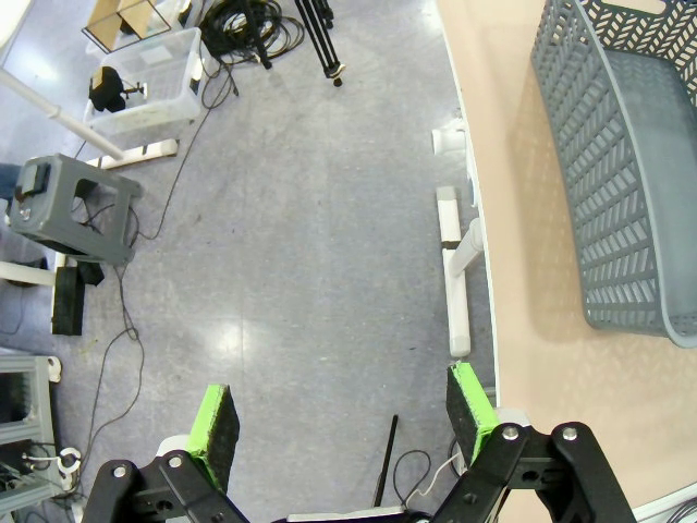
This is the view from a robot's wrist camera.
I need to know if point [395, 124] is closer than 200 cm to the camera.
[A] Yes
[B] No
[A] Yes
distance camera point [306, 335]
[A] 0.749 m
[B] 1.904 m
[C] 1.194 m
[C] 1.194 m
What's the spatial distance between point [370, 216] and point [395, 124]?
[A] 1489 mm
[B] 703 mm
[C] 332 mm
[C] 332 mm
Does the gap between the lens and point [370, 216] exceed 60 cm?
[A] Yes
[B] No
[A] Yes
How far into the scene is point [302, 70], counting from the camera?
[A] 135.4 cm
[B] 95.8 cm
[A] 135.4 cm
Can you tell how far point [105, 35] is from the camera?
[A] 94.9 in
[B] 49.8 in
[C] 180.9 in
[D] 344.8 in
[B] 49.8 in
